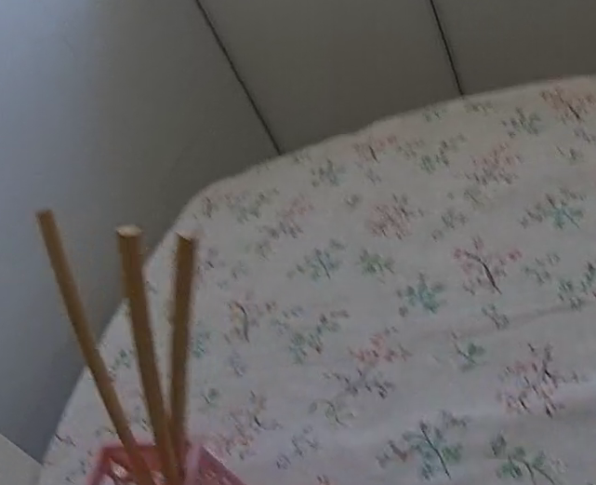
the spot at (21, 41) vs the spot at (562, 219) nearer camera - The spot at (562, 219).
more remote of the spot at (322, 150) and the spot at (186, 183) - The spot at (186, 183).
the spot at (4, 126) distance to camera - 63.0cm.
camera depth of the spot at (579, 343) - 32.0cm.
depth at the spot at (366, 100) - 110.6cm.
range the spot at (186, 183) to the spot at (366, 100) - 39.7cm.
